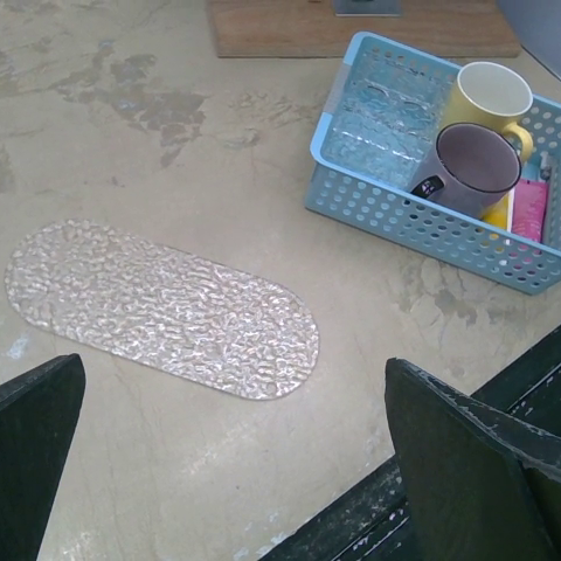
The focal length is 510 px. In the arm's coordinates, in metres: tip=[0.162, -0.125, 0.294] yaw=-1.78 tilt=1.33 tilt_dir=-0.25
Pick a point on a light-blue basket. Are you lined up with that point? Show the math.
Light-blue basket: pixel (355, 195)
Spot straight below the gripper: (195, 482)
Offset right in the image ≈ 0.139 m
Offset up in the image ≈ 0.256 m
Image right, in the arm's axes = (cos(yaw), sin(yaw)) = (cos(-1.78), sin(-1.78)) = (-0.208, -0.978)
Image up, in the arm's axes = (-sin(yaw), cos(yaw)) = (0.978, -0.208)
Move = offset right · image right + offset up · image up = 0.139 · (-0.208, -0.978) + 0.256 · (0.978, -0.208) = (0.221, -0.189) m
Goal = tip + move = (0.162, -0.125) + (0.221, -0.189) = (0.383, -0.314) m
Length of the move = √(0.221² + (-0.189)²) = 0.291 m
Lined up (within 0.02 m)? 0.291 ≥ 0.02, so no
